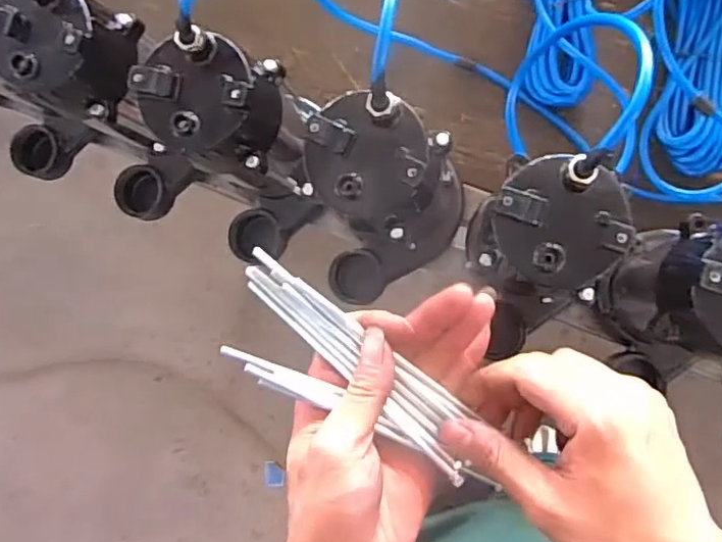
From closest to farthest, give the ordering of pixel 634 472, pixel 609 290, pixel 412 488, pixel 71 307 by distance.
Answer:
1. pixel 634 472
2. pixel 412 488
3. pixel 609 290
4. pixel 71 307

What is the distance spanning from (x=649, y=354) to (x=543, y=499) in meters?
0.34

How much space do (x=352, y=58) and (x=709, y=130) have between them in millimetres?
354

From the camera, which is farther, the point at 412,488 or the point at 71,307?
the point at 71,307

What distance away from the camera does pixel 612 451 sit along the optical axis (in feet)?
0.89

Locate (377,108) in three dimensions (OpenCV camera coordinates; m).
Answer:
(0.011, -0.102, 0.395)

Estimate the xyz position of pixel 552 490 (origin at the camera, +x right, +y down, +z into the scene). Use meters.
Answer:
(0.089, 0.102, 0.288)

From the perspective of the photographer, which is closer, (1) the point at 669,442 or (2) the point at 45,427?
(1) the point at 669,442

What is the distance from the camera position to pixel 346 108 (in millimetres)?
426

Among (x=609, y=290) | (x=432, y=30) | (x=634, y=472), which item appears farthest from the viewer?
(x=432, y=30)

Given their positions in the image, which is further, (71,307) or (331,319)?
(71,307)

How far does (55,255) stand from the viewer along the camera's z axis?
1.70 m

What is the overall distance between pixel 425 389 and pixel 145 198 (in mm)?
472

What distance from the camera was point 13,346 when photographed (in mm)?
1716

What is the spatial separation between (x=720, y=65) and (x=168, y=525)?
5.310 feet

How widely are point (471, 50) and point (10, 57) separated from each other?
16.40 inches

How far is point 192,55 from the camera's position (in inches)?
17.26

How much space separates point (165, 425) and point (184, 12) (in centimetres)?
139.3

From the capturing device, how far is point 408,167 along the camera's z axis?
0.40 m

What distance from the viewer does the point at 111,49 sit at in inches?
19.53

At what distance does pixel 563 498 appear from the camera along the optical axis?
284 mm

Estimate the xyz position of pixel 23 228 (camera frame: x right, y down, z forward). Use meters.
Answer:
(-0.909, -0.116, 1.699)

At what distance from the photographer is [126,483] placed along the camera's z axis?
64.48 inches
